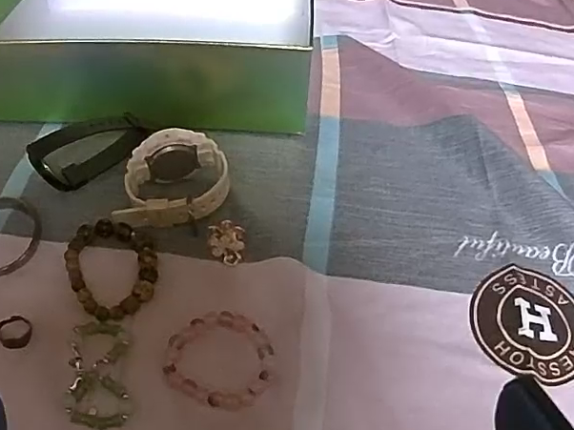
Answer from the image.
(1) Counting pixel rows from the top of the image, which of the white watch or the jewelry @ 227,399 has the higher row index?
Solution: the jewelry
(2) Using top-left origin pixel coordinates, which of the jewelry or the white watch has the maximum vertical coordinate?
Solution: the jewelry
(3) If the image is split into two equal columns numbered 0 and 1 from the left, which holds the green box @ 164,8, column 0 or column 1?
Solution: column 0
